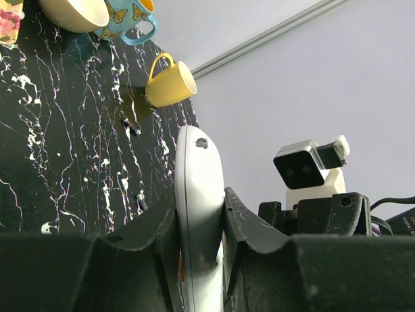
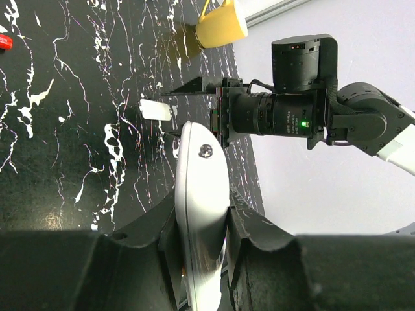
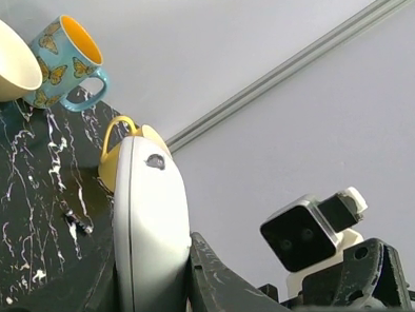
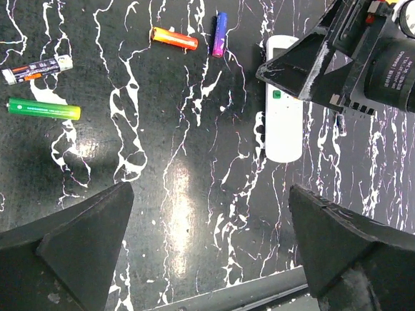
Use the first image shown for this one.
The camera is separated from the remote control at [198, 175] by 10 cm.
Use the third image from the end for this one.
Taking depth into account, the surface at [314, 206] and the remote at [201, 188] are 76 cm apart.
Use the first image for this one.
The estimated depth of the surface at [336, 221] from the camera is 20 cm.
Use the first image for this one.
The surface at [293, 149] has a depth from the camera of 26 cm.
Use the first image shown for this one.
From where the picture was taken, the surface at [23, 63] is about 34 cm away.
